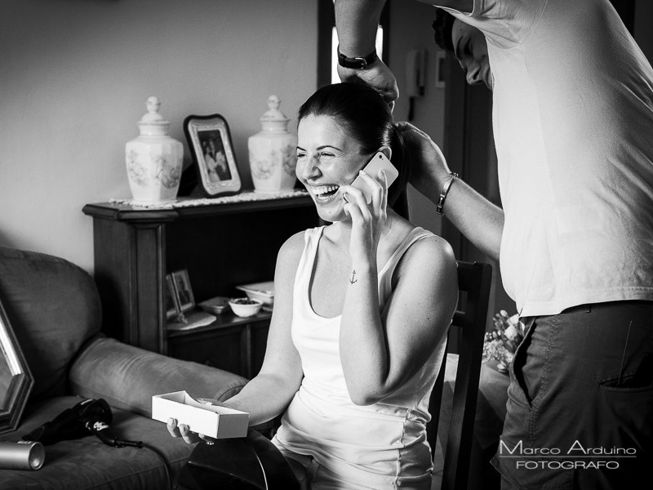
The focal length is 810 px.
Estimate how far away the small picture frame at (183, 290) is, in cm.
341.0
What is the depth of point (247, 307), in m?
3.396
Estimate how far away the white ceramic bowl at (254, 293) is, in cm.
355.7
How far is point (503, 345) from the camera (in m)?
2.684
